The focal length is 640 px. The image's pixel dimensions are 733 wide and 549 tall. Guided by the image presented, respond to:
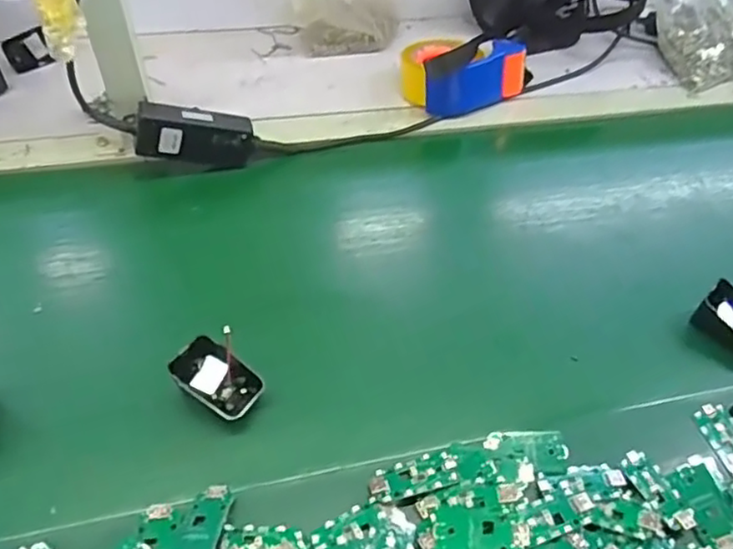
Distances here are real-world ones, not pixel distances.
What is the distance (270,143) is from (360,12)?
289mm

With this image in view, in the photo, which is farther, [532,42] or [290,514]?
[532,42]

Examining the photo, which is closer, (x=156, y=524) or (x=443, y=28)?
(x=156, y=524)

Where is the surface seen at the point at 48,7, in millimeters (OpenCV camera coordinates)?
(-119, -101, 248)

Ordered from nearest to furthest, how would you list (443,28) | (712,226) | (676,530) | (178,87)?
(676,530) < (712,226) < (178,87) < (443,28)

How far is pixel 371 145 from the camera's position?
2.567 feet

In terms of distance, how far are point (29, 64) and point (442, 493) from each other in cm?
76.7

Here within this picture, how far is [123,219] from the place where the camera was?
0.736 m

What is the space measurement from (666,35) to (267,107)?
1.921 ft

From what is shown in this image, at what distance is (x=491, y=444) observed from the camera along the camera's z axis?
0.492 metres

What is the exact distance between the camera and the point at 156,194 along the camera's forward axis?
748mm

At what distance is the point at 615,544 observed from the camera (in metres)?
0.440

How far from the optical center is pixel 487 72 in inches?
30.41

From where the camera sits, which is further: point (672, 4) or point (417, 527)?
point (672, 4)

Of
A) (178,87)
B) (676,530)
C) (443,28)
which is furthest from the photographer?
(443,28)

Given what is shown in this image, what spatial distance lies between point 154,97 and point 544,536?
678 millimetres

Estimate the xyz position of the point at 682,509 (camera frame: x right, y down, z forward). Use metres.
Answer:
(0.234, 0.174, 0.459)

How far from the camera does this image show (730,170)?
2.474 feet

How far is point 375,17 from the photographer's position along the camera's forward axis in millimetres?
901

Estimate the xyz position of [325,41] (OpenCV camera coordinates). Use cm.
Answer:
(-5.6, -32.7, 89.1)

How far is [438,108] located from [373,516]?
527mm

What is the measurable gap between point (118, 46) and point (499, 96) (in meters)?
0.443

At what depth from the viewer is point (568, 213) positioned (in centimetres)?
69.4
